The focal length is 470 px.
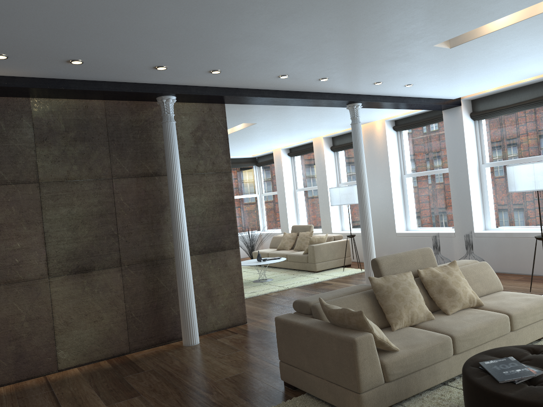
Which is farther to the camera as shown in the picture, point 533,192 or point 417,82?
point 533,192

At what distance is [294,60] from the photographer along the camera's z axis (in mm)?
4875

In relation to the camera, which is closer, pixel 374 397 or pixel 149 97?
pixel 374 397

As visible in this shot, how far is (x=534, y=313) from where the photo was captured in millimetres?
4284

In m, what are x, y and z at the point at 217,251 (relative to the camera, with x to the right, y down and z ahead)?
(-0.69, 0.61, 6.00)

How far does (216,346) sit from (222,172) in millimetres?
2165

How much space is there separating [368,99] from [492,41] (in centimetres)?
224

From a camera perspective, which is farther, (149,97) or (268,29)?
(149,97)

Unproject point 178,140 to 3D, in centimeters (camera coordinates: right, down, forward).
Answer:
(-114, -78, 580)

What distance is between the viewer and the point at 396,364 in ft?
10.9

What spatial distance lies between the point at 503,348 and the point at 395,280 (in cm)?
105

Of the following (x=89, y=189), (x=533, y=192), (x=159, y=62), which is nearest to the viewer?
(x=159, y=62)

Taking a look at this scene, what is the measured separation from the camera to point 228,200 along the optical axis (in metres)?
6.12

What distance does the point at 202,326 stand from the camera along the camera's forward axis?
5.84 m

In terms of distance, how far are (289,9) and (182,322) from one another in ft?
11.9

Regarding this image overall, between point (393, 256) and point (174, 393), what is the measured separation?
2.31 m

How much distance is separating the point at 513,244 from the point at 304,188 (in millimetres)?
6069

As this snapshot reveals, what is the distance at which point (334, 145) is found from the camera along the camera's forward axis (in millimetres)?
11482

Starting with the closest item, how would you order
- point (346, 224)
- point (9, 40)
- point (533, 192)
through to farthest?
point (9, 40) < point (533, 192) < point (346, 224)

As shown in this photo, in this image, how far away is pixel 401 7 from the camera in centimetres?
375

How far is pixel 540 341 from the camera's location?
435 centimetres

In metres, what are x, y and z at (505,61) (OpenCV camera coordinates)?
(2.88, -1.76, 5.80)

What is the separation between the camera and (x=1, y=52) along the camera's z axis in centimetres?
385
